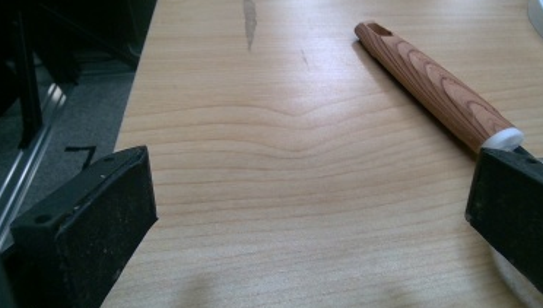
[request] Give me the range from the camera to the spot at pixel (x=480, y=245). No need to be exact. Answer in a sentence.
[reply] The camera sees the spot at pixel (x=480, y=245) at a depth of 12 centimetres.
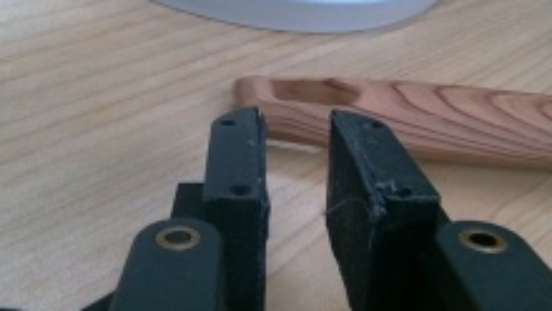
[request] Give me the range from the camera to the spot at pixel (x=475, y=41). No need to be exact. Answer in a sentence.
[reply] The camera sees the spot at pixel (x=475, y=41) at a depth of 19 centimetres.
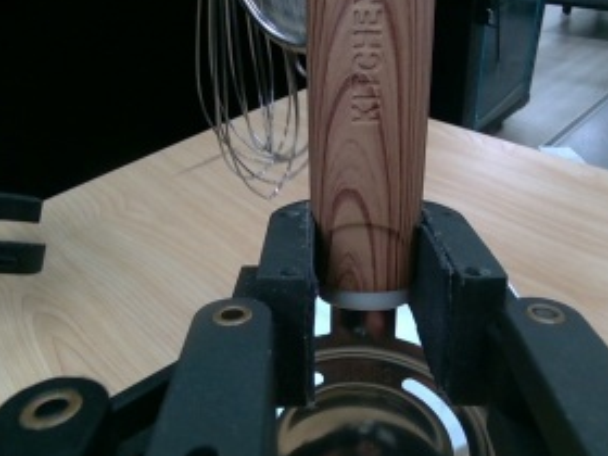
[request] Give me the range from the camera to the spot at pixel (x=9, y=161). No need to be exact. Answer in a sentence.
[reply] The camera sees the spot at pixel (x=9, y=161) at a depth of 105 centimetres.
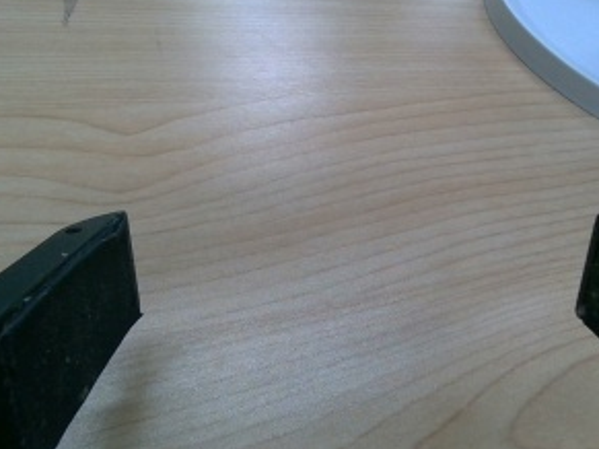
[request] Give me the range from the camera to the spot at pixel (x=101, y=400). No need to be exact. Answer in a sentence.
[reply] The camera sees the spot at pixel (x=101, y=400) at a depth of 10 centimetres.
